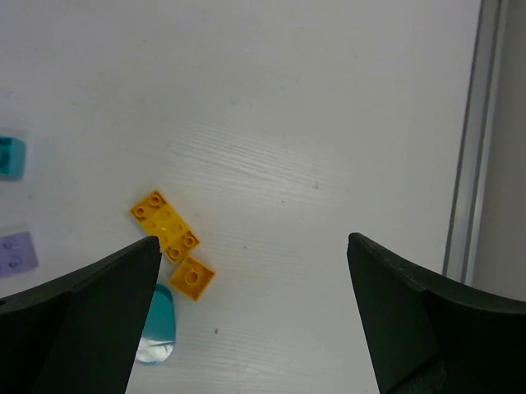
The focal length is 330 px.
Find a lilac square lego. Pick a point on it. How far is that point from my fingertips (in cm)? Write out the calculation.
Where the fingertips would meet: pixel (253, 241), depth: about 14.9 cm
Lilac square lego: pixel (17, 250), depth: about 26.0 cm
Ahead = object depth - fingertip depth = 26.0 - 14.9 = 11.1 cm
Right of the fingertips: about -19.5 cm
Down from the fingertips: about 2.2 cm
Total distance = sqrt(ahead^2 + right^2 + down^2) = sqrt(11.1^2 + (-19.5)^2 + 2.2^2) = 22.5 cm
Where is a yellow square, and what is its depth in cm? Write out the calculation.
Location: (192, 277)
Opposite edges: (181, 293), (201, 262)
Size in the image = sqrt((201 - 181)^2 + (293 - 262)^2) = 37 px
True size: about 3.1 cm
Distance = focal length * true size / size in the image = 330 * 3.1 / 37 = 27.6 cm
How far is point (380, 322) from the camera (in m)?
0.106
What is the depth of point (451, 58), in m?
0.403
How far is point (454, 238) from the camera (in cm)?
39.4
